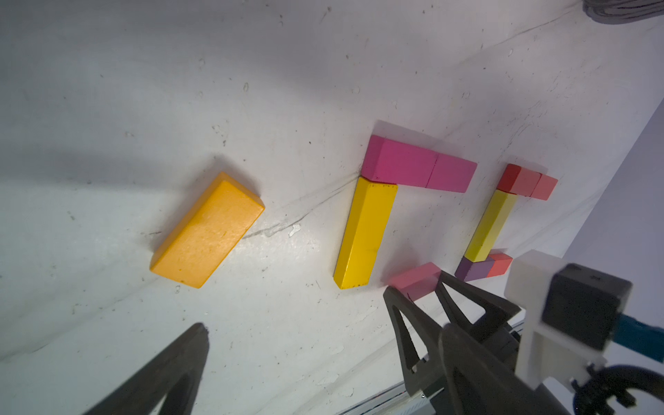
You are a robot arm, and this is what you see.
[INFO] the purple block at (474, 269) ↔ the spot at pixel (103, 85) distance: 371 mm
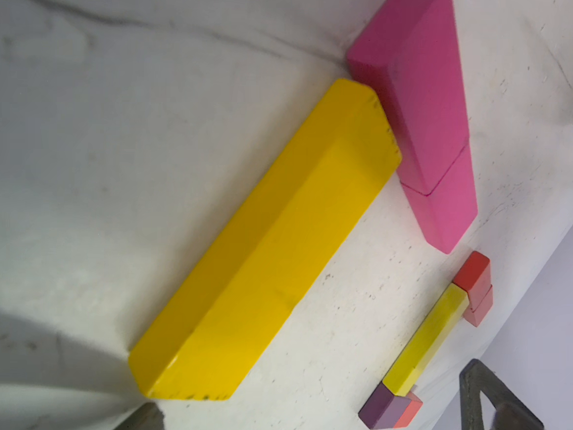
[INFO] the red blocks at (475, 287) ↔ the spot at pixel (230, 329) distance: 216 mm
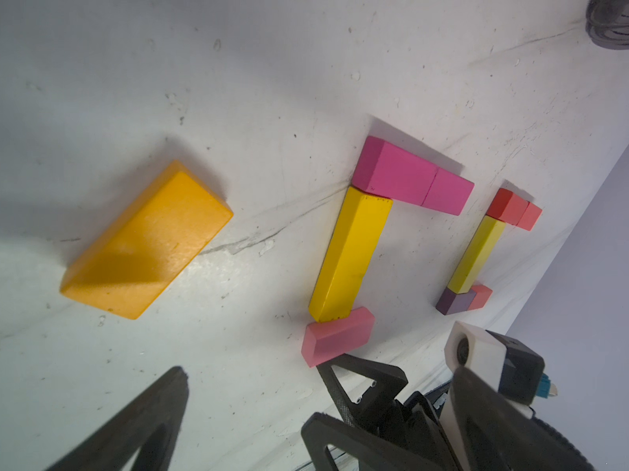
[INFO] the spot at pixel (45, 201) ↔ the salmon block at (482, 295) distance: 416 mm
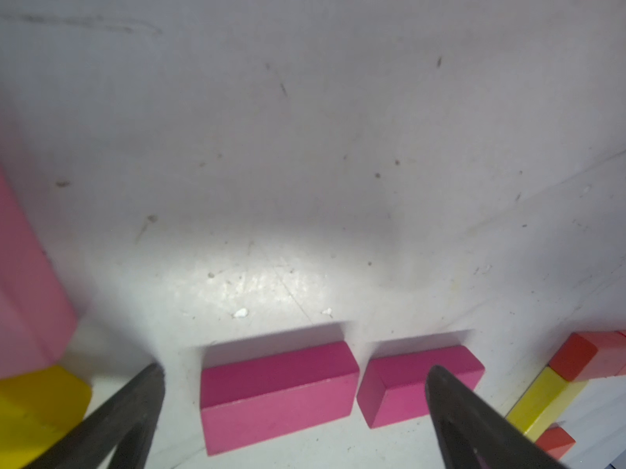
[INFO] the spot at pixel (475, 261) ↔ the spot at pixel (436, 57) distance: 83 mm
